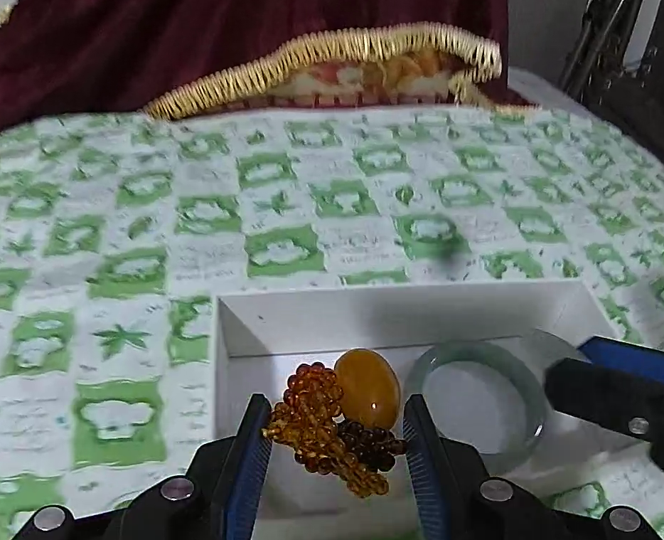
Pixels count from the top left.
pixel (205,305) depth from viewpoint ... 224 mm.
pixel (456,24) depth value ... 379 mm.
direct distance pixel (456,24)–pixel (68,420) ... 452 mm.
pixel (61,480) distance from lens ... 143 mm.
